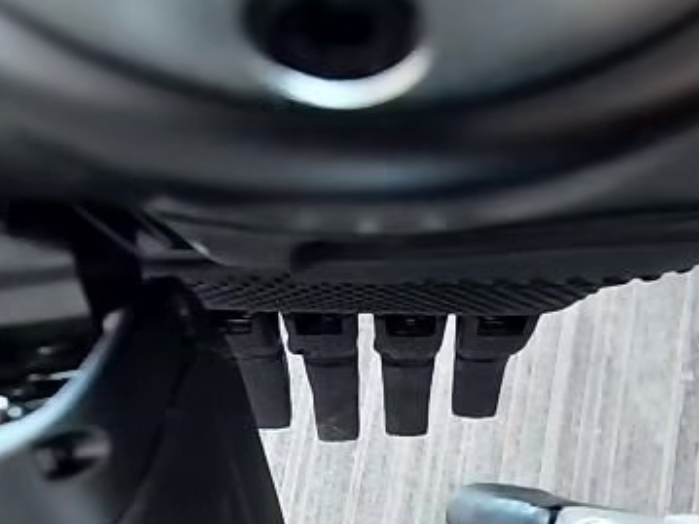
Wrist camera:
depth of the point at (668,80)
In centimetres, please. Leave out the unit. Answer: 5.1
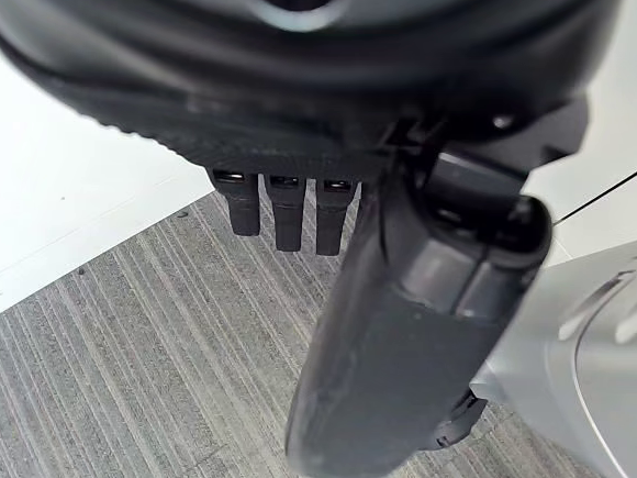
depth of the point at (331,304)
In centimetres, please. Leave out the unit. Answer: 7.7
